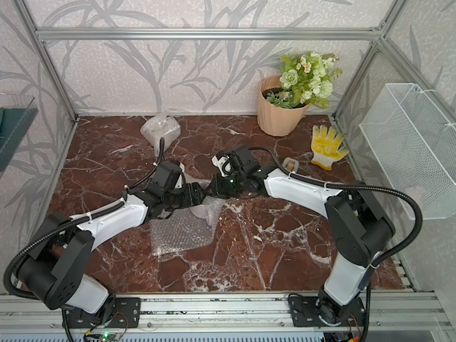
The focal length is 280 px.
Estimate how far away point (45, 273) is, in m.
0.444
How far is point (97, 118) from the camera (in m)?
1.234
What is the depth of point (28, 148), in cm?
96.3
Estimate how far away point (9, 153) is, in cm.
69.7
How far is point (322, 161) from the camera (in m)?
1.068
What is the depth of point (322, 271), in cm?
82.4
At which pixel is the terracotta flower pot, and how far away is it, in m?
(269, 114), 1.051 m
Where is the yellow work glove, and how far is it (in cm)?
(325, 147), 111.5 cm
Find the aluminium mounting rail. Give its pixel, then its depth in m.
(251, 313), 0.765 m
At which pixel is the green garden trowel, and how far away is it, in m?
(3, 133), 0.735 m
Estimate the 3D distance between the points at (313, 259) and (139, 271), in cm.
52.5
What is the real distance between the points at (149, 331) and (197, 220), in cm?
32.8
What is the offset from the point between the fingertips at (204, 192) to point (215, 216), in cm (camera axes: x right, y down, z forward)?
3.1, 6.5, -5.1
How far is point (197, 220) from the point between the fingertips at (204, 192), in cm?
10.2
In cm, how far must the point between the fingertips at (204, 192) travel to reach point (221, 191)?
10.5
